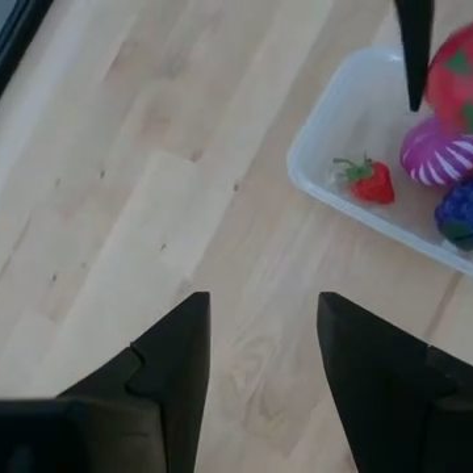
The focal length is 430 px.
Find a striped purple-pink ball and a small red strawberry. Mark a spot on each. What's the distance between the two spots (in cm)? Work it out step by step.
Striped purple-pink ball: at (442, 151), depth: about 29.4 cm
Small red strawberry: at (369, 176), depth: about 32.1 cm
Gap in the image plane: about 4.4 cm
Depth gap = 32.1 - 29.4 = 2.7 cm
Distance = sqrt(gap in the image plane^2 + depth gap^2) = sqrt(4.4^2 + 2.7^2) = 5.2 cm
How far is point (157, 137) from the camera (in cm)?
40.9
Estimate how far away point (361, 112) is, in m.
0.361
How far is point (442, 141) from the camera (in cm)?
29.6
